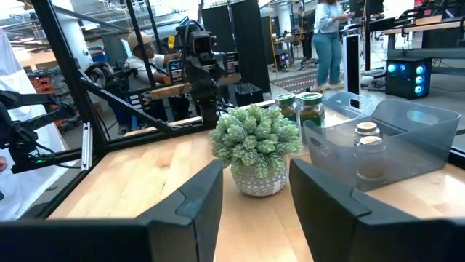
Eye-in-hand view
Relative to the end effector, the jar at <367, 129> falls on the right.
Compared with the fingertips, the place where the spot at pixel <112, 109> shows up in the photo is higher.
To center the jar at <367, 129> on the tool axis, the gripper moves 22cm to the right and 8cm down.
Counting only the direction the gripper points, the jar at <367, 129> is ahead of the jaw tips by 29cm.
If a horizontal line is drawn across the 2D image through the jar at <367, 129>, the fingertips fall below it.
